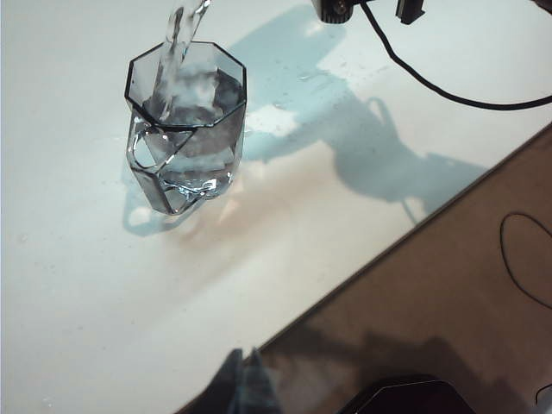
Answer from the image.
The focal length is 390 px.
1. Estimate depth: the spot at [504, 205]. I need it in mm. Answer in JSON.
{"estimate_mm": 955}
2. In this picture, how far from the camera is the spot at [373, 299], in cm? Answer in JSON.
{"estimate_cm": 80.4}
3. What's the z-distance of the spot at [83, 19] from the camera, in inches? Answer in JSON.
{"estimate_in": 16.4}
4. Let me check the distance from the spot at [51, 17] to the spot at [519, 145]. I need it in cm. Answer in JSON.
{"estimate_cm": 50.7}
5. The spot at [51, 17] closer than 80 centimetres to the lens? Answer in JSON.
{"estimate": true}
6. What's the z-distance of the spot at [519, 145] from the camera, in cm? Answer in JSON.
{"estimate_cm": 40.4}
